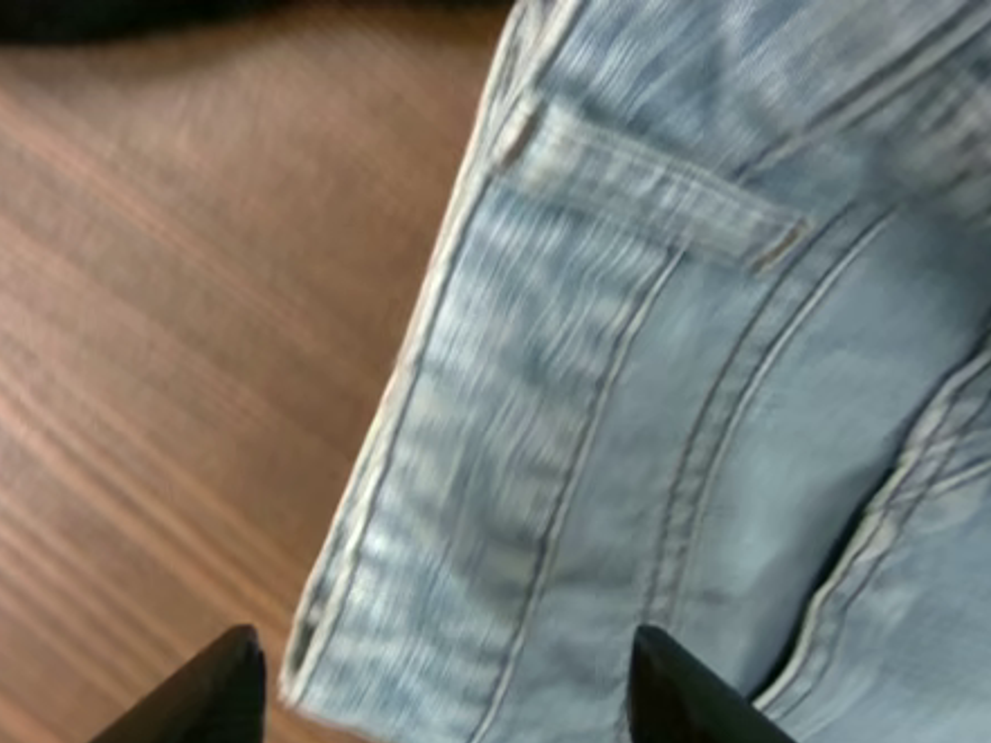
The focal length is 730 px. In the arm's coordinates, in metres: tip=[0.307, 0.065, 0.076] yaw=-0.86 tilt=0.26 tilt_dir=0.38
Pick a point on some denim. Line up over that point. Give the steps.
Denim: pixel (769, 427)
Where the gripper would land: (418, 469)
Offset right in the image ≈ 0.089 m
Offset up in the image ≈ 0.011 m
Image right, in the arm's axes = (cos(yaw), sin(yaw)) = (cos(-0.86), sin(-0.86)) = (0.652, -0.758)
Image up, in the arm's axes = (-sin(yaw), cos(yaw)) = (0.758, 0.652)
Move = offset right * image right + offset up * image up = 0.089 * (0.652, -0.758) + 0.011 * (0.758, 0.652) = (0.066, -0.060) m
Target = tip + move = (0.307, 0.065) + (0.066, -0.060) = (0.373, 0.005) m
Length of the move = sqrt(0.066^2 + (-0.060)^2) = 0.089 m
Lined up to begin with (within 0.02 m)? 0.089 >= 0.02, so no
